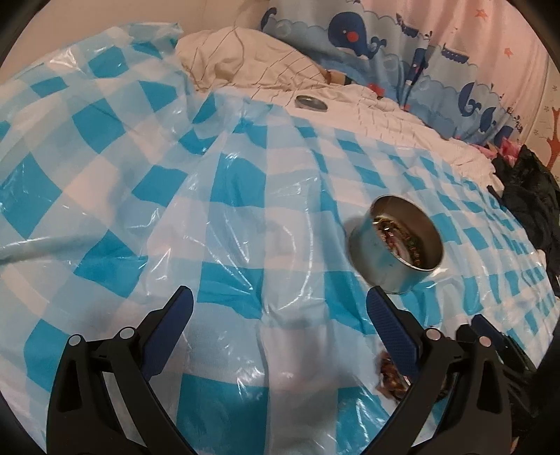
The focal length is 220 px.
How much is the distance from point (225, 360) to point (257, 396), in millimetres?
31

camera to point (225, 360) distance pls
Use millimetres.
115

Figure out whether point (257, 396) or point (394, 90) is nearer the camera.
point (257, 396)

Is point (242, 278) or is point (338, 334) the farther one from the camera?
point (242, 278)

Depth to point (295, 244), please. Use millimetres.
187

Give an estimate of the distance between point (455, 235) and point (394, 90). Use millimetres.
905

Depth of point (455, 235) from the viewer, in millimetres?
251

